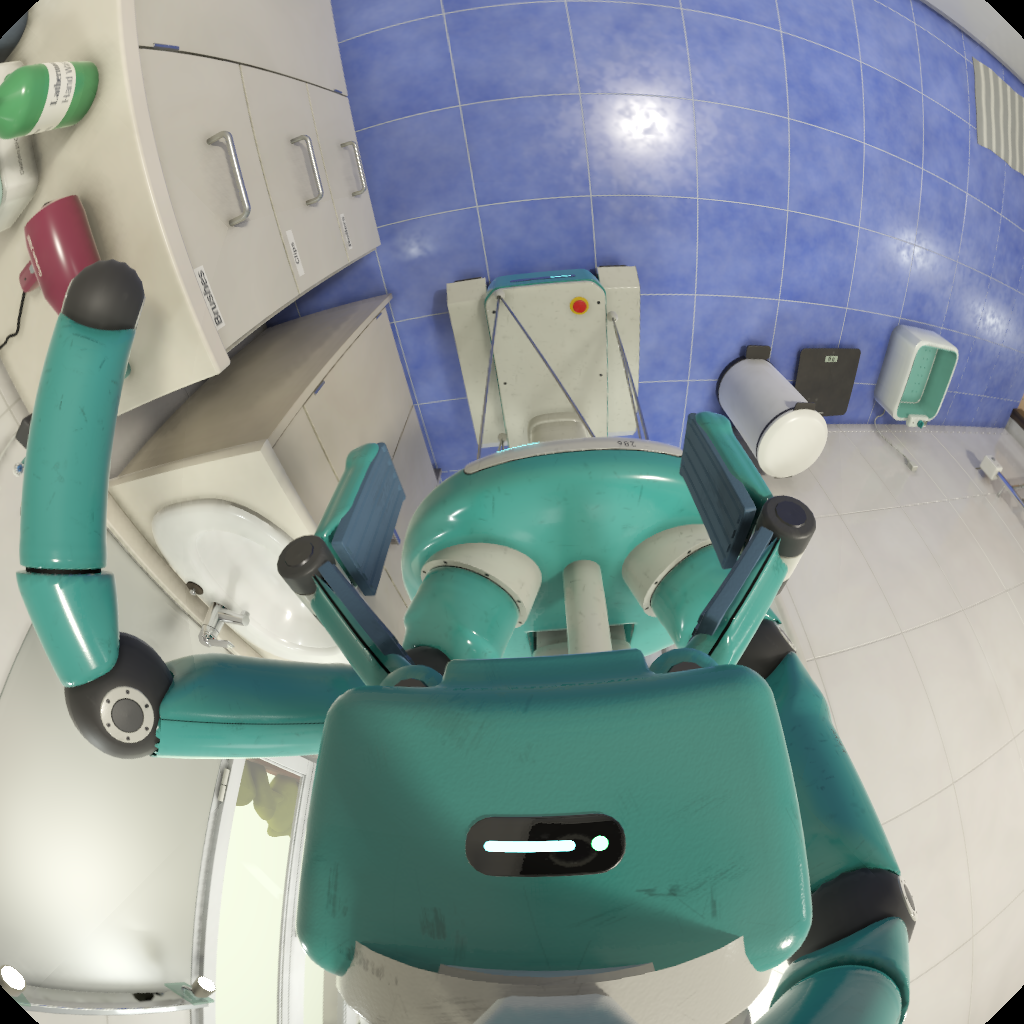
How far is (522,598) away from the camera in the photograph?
51.1 cm

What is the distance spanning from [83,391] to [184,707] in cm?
21.9

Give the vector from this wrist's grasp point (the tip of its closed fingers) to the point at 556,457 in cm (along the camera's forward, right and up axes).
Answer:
(34.0, 4.2, 4.3)

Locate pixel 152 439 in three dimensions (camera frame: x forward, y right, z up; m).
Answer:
(0.683, -0.797, 0.161)

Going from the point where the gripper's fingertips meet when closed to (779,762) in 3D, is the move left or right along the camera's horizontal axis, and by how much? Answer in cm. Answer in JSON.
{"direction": "right", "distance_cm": 2.7}

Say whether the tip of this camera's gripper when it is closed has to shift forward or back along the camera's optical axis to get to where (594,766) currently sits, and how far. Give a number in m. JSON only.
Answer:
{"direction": "back", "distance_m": 0.089}

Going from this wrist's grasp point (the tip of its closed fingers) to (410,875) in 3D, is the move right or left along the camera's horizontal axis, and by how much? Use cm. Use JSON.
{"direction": "left", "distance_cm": 2.1}

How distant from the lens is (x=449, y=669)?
0.064m

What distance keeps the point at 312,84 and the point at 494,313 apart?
71.8 centimetres

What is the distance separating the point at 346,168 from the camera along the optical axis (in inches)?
26.42

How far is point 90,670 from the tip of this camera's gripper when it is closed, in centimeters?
29.4

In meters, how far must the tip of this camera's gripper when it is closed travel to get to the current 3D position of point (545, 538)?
0.383

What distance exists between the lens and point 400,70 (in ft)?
2.029

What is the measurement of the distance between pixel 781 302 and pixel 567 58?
3.197 ft

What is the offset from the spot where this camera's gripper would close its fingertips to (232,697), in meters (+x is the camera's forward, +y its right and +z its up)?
(0.102, -0.211, -0.153)

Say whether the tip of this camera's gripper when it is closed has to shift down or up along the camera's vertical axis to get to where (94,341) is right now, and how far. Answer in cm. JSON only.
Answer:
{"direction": "up", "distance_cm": 9.4}

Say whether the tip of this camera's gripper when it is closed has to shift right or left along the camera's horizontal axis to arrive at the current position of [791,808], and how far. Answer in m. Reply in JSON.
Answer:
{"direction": "right", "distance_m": 0.028}

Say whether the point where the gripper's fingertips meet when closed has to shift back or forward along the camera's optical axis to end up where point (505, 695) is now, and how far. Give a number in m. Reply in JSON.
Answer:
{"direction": "back", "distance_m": 0.079}

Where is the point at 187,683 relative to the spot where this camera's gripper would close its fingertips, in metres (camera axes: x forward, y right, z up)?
(0.079, -0.234, -0.138)

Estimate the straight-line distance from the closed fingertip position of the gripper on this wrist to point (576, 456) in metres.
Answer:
0.346
